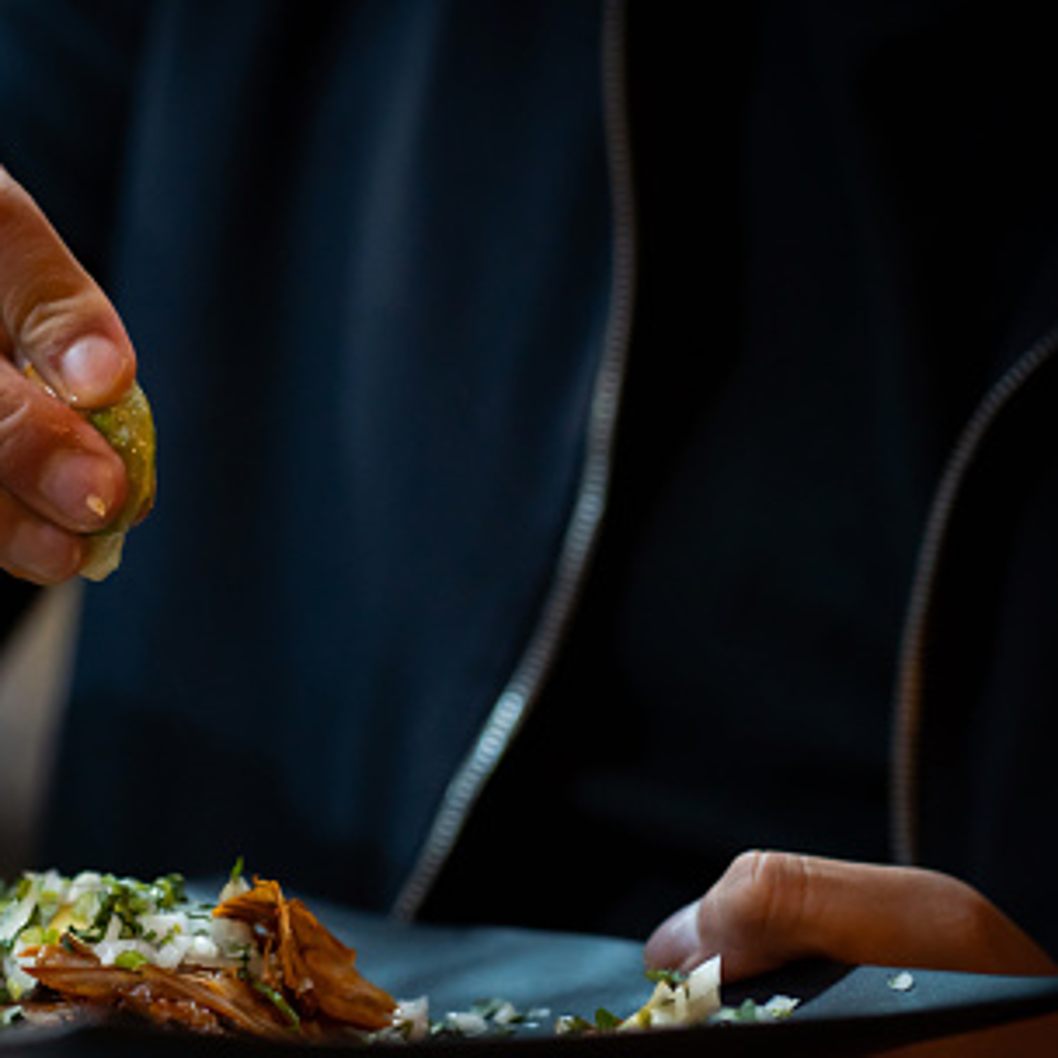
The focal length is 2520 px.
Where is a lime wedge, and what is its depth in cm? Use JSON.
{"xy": [140, 478], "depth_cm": 45.7}
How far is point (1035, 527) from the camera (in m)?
0.548
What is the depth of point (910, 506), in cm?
57.2
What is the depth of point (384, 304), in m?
0.666
